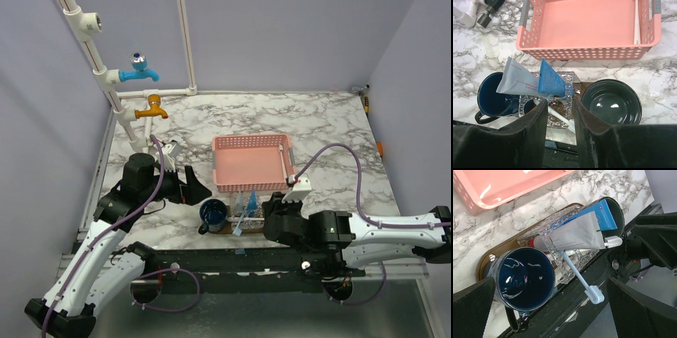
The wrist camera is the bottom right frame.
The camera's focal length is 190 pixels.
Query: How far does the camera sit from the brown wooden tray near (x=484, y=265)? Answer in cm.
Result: Its depth is about 29.8 cm.
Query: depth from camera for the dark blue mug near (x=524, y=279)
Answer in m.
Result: 0.324 m from the camera.
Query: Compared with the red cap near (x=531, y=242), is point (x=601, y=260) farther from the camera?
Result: yes
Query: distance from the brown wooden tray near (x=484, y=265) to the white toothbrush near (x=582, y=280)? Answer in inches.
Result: Straight line: 6.4 in.
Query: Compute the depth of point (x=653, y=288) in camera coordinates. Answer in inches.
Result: The depth is 27.0 in.
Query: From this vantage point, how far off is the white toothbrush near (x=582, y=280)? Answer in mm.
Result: 300 mm.
